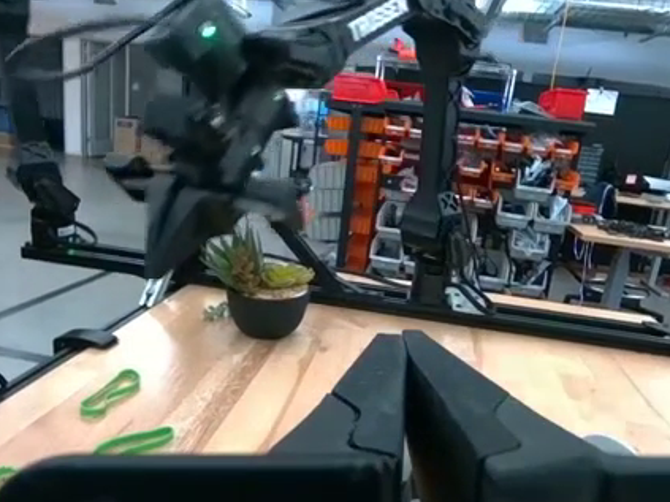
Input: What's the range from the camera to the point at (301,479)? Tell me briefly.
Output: 3.4 cm from the camera.
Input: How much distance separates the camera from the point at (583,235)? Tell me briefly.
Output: Looks like 208.6 cm.
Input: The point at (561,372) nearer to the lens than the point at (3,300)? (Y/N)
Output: Y.
